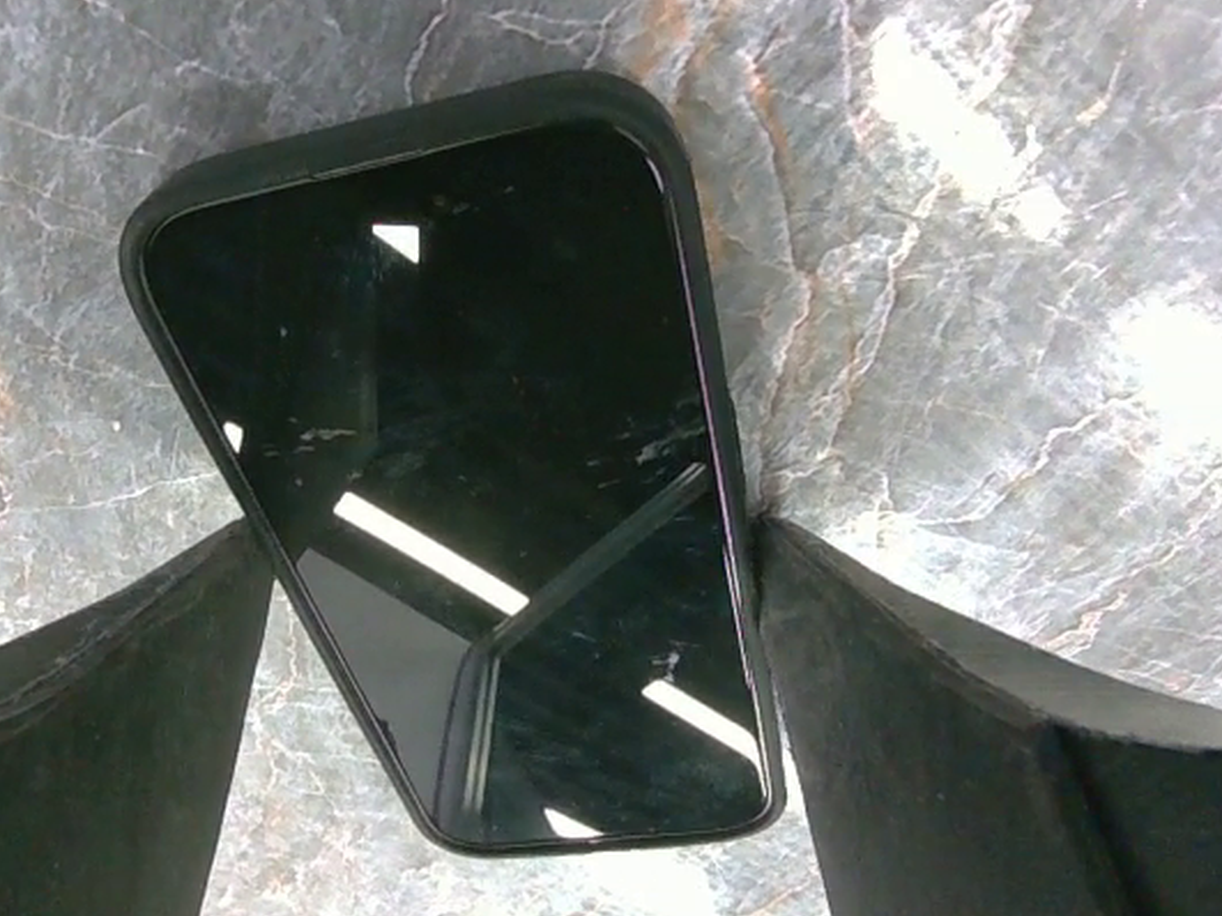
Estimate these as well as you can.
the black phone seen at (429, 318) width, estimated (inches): 3.0
